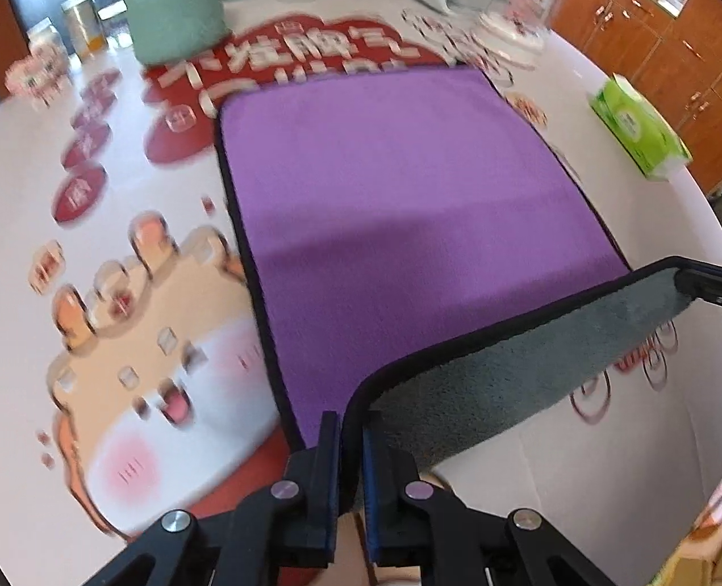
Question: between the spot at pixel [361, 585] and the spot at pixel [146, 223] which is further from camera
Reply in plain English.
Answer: The spot at pixel [146, 223] is the farther one.

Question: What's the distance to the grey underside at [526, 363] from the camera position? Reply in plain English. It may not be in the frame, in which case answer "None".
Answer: The depth is 15.6cm.

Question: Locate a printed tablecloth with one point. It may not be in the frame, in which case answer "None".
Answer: [61, 313]

